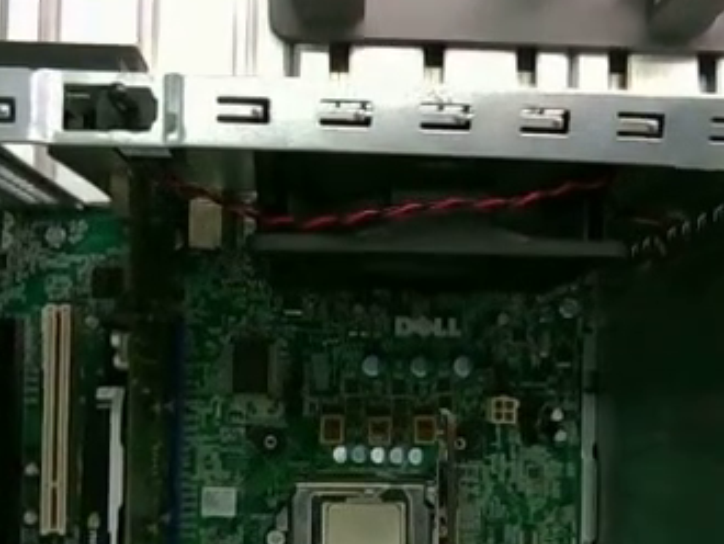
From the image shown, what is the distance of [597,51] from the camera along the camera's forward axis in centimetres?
37.6

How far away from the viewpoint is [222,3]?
374mm

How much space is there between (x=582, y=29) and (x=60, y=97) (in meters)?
0.25

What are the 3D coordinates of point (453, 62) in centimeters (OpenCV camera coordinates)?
(3.8, -8.7, 37.4)

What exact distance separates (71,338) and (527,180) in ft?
0.65

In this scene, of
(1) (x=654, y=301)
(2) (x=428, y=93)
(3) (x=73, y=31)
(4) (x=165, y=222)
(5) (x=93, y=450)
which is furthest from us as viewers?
(3) (x=73, y=31)

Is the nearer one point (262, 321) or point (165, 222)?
point (165, 222)

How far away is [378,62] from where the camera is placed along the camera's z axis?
37.3 cm

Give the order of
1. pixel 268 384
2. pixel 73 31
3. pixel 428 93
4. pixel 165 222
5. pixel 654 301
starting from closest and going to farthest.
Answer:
pixel 428 93 → pixel 654 301 → pixel 165 222 → pixel 268 384 → pixel 73 31

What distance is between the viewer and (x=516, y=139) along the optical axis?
196mm

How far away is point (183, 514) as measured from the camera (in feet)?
1.10

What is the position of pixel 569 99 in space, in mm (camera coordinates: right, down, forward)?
(46, -38, 197)

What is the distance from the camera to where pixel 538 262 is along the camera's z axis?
0.761ft

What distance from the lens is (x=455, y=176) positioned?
206 millimetres

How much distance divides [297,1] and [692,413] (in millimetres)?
217

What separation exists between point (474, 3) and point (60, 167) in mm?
182

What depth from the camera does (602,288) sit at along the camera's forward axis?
0.36 m

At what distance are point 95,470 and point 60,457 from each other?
2.43 inches

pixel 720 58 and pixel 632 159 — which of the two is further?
pixel 720 58

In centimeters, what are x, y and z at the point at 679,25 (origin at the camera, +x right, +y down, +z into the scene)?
(13.2, -10.2, 36.6)

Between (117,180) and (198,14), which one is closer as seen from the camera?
(117,180)

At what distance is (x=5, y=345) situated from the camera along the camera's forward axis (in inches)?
13.24

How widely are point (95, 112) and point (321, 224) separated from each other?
54mm
